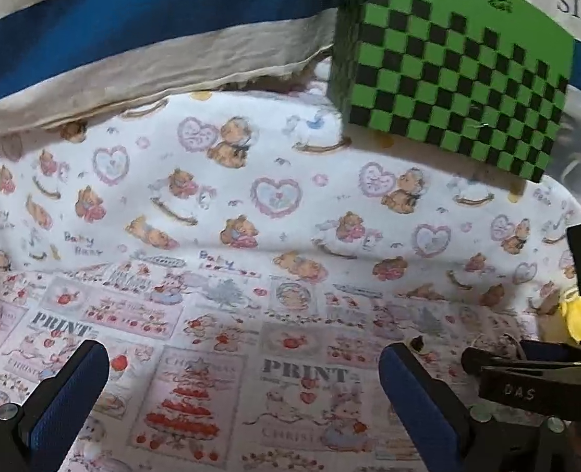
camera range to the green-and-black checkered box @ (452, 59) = 6.4 inches
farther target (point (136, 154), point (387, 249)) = point (387, 249)
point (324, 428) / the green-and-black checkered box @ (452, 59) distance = 9.1 inches
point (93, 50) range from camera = 6.1 inches
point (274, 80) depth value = 9.7 inches
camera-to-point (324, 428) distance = 6.0 inches
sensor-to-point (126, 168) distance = 8.6 inches
